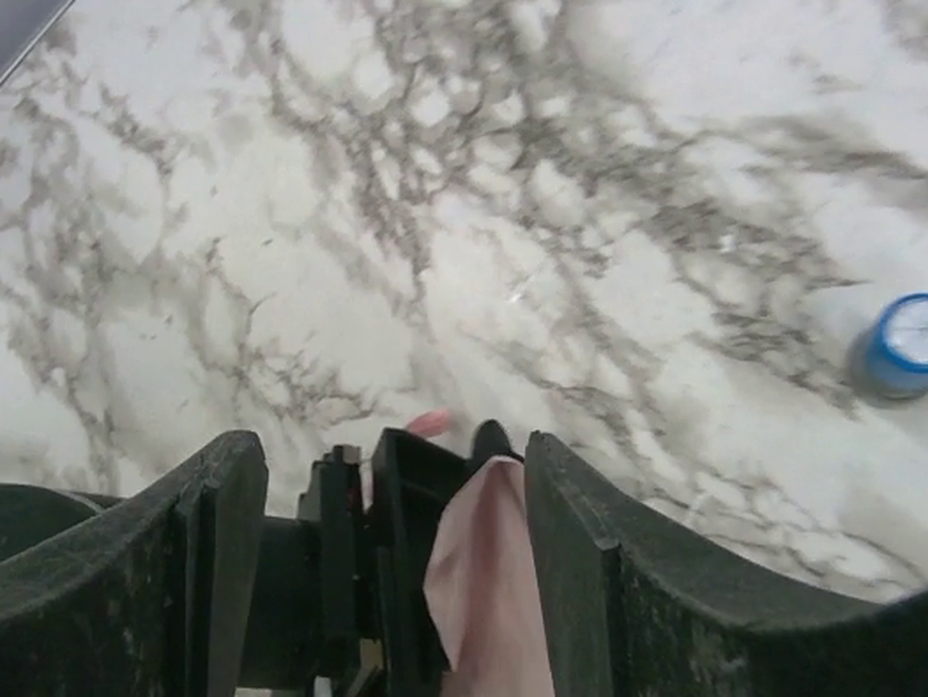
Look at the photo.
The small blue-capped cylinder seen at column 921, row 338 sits 25.1 centimetres from the camera.
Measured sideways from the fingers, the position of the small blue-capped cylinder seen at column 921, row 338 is 17.1 centimetres to the right.
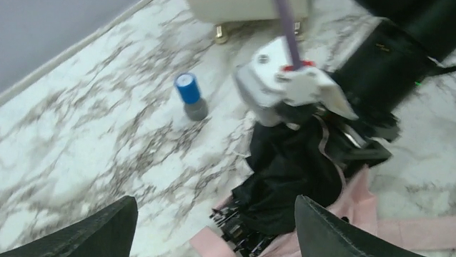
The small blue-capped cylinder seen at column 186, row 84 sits 38.4 centimetres from the camera.
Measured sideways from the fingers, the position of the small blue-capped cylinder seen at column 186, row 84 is 4.6 centimetres to the left.
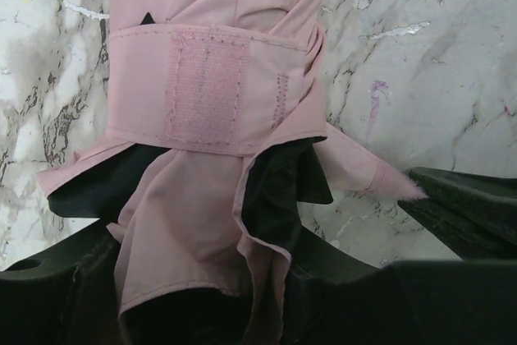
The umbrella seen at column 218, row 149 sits 8.7 centimetres from the camera.
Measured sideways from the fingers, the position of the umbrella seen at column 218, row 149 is 0.7 centimetres to the right.
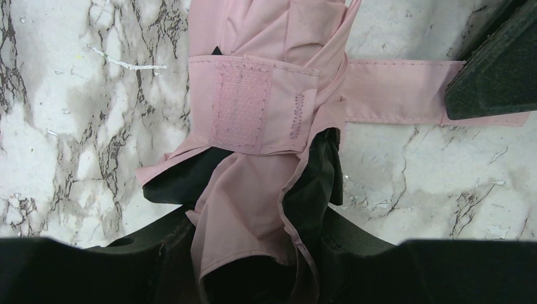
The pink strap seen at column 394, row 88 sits 13.0 centimetres from the camera.
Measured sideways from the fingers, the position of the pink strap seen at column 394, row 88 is 6.6 centimetres to the right.
